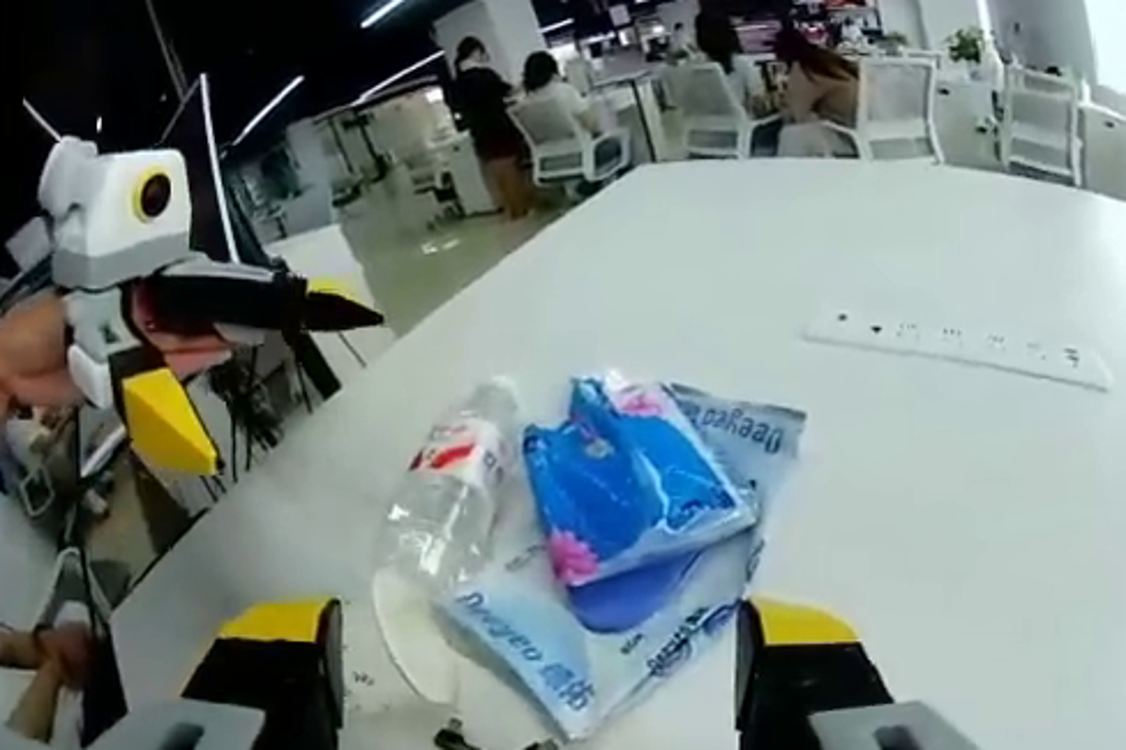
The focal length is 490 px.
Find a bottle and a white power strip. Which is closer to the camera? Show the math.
Bottle: pixel (439, 522), depth: about 25.5 cm
White power strip: pixel (914, 342), depth: about 29.0 cm
Depths: 25.5 < 29.0
Closer: bottle
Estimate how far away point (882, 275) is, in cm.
37.0
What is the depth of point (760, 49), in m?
1.942
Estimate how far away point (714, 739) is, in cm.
15.5
